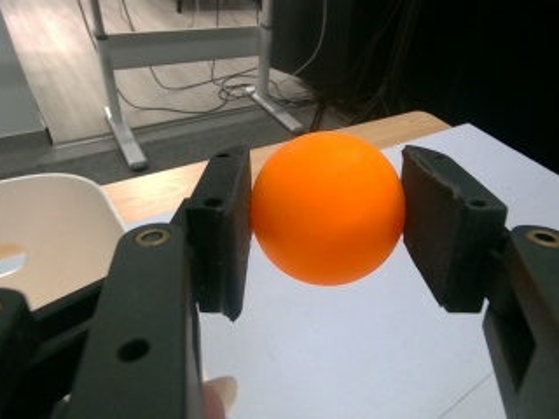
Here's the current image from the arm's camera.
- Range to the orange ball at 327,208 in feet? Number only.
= 0.3
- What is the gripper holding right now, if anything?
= An orange ball
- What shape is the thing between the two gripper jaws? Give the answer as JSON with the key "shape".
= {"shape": "sphere"}
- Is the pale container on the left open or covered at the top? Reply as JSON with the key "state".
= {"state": "open"}
